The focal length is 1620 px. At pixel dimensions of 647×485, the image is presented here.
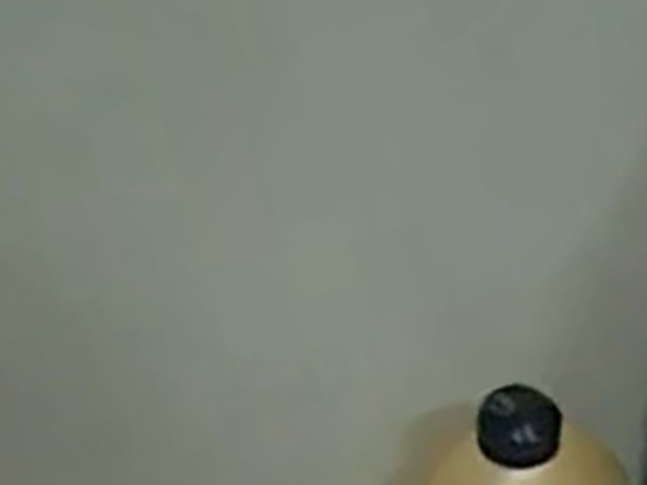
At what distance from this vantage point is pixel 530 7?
49.8cm

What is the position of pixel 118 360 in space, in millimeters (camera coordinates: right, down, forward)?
(-82, 47, 662)

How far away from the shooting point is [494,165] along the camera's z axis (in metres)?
0.583

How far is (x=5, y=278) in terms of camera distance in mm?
639

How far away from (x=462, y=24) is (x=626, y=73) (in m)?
0.100

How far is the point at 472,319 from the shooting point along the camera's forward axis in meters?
0.655

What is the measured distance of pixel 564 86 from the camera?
55.3 cm

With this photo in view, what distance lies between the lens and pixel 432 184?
1.933 feet

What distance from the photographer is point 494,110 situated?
54.7cm

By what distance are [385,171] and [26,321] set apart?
169 mm

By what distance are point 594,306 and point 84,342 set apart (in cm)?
20.6

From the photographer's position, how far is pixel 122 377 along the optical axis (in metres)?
0.669

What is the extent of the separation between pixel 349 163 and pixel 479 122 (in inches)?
1.95

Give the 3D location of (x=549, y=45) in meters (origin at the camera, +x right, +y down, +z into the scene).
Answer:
(0.073, -0.064, 0.523)

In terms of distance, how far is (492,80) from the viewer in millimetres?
533

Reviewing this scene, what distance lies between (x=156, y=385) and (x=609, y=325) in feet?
0.618

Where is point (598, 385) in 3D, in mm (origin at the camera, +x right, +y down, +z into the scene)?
(118, 61, 685)
